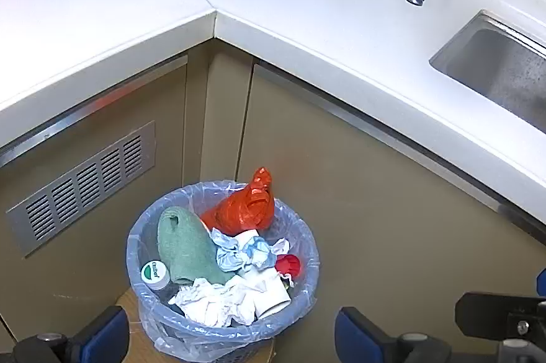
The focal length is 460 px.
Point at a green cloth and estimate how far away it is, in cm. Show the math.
Pixel: (183, 248)
Endpoints: (165, 207), (199, 278)
Apparent size = √((199 - 165)² + (278 - 207)²) = 79 px
Real size ≈ 10.1 cm
Depth = focal length · real size / apparent size = 460 · 10.1 / 79 = 58.8 cm
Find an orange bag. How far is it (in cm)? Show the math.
Pixel: (248, 204)
Endpoints: (232, 192), (262, 230)
Apparent size = √((262 - 232)² + (230 - 192)²) = 48 px
Real size ≈ 6.4 cm
Depth = focal length · real size / apparent size = 460 · 6.4 / 48 = 61.3 cm
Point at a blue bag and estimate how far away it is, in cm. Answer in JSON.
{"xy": [183, 344], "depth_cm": 53.5}
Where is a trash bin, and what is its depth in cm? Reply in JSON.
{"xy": [223, 269], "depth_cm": 57.4}
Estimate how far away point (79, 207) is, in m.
0.560
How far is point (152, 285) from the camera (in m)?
0.543
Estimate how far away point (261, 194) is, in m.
0.588
